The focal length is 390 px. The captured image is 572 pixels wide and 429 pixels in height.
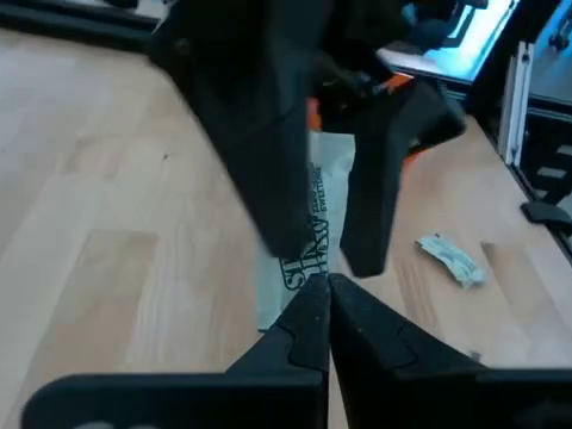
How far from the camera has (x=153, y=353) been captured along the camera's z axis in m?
0.226

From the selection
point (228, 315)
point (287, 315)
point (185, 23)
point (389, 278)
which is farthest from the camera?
point (389, 278)

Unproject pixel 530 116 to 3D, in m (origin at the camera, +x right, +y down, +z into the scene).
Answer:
(0.352, -0.141, 0.549)

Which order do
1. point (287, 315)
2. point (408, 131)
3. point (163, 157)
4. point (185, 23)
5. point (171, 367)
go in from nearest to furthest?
point (287, 315)
point (185, 23)
point (408, 131)
point (171, 367)
point (163, 157)

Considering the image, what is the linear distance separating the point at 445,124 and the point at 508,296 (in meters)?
0.200

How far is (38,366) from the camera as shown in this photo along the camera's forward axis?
0.209 metres

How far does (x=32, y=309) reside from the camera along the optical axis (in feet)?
0.754

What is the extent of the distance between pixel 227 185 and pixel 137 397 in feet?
1.018

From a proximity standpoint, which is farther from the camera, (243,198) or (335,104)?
(335,104)

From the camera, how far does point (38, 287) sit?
240 mm

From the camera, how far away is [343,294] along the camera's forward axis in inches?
3.51

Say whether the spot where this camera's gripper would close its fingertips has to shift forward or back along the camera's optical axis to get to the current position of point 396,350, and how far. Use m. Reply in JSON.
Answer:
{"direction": "back", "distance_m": 0.046}

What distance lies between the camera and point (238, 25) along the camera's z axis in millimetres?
111

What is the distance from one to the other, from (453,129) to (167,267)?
0.656 ft

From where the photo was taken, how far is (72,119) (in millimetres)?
362

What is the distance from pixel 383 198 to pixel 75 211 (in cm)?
24.5

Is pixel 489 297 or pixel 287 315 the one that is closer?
pixel 287 315

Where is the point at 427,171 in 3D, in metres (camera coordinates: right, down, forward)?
(0.154, -0.047, 0.420)

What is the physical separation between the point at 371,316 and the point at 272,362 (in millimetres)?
26

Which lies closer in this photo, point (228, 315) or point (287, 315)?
point (287, 315)

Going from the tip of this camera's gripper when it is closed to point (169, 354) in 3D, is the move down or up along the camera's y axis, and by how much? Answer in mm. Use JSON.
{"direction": "down", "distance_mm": 63}

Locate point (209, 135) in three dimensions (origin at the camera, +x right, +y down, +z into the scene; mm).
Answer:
(-24, -25, 120)

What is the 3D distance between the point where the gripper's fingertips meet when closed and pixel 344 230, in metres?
0.038

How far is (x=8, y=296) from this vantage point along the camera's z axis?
0.764 feet

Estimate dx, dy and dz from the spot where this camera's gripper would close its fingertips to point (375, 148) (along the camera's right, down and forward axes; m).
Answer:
(0.023, -0.045, 0.037)

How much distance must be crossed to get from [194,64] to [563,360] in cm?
32.0

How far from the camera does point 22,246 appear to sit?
258mm
